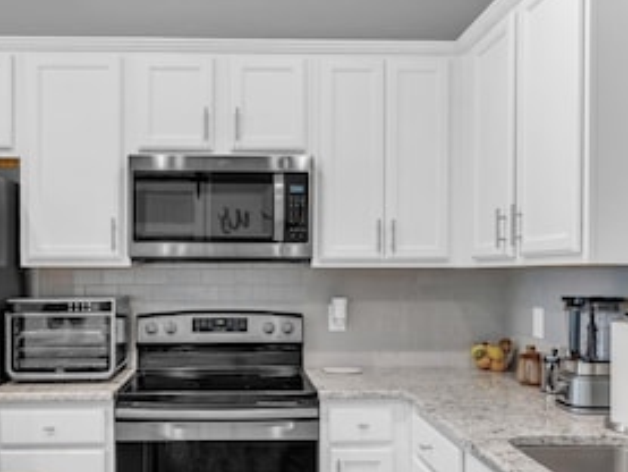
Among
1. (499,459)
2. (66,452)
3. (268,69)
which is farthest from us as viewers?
(268,69)

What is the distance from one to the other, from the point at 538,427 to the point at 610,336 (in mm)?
371

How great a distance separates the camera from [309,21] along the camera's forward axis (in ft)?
12.2

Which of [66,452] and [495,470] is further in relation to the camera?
[66,452]

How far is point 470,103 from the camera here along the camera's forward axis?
3197 mm

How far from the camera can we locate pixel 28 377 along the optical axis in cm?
295

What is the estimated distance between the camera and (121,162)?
10.4 ft

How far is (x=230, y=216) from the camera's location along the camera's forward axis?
10.3ft

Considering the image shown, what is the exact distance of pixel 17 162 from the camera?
10.6ft

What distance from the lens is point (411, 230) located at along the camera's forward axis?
3.31m

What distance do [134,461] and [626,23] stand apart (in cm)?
216

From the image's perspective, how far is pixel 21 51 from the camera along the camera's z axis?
3.17 metres

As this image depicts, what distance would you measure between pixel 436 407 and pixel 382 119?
4.25 ft

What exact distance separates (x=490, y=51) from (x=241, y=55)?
1.00 meters

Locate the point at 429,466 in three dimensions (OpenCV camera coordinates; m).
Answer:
(0.39, 0.78, 2.57)

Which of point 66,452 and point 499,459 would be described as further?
point 66,452

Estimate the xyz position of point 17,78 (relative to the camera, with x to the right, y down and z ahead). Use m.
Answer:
(-1.23, -0.65, 3.16)

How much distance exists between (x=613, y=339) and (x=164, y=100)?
1982 millimetres

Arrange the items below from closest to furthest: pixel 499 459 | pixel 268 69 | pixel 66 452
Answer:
pixel 499 459 < pixel 66 452 < pixel 268 69

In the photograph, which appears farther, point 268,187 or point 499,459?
point 268,187

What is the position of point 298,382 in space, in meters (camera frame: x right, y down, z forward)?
(-0.07, 0.63, 3.25)

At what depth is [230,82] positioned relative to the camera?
326 centimetres

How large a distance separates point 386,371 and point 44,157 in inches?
70.0
